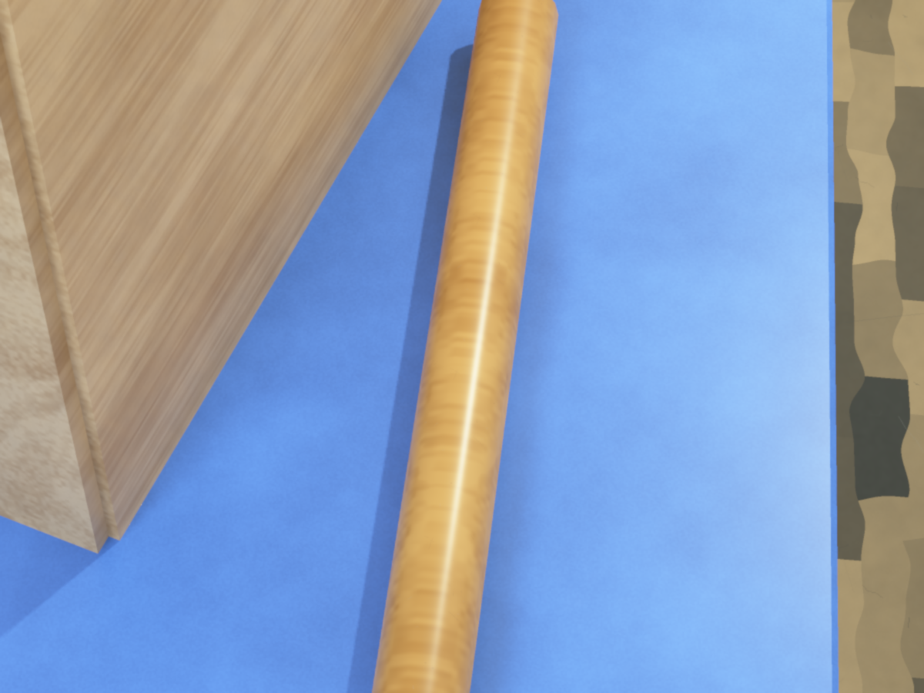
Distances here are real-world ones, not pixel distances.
distance from the point at column 567, row 678 to the point at column 212, row 221 is roughly 15 centimetres
The distance between the lens and the point at column 567, row 678 is 66 centimetres.
The distance from the point at column 881, row 93 to the point at column 143, row 356 is 128 centimetres.
The point at column 881, row 93 lies at roughly 186 centimetres from the camera.
Between the point at column 337, row 143 and the point at column 108, row 521, the distance is 14 centimetres.
Along the camera's viewing axis, the point at column 108, row 521 is 68 centimetres out.
In this image, the depth of the point at column 212, row 221 is roughly 67 centimetres.
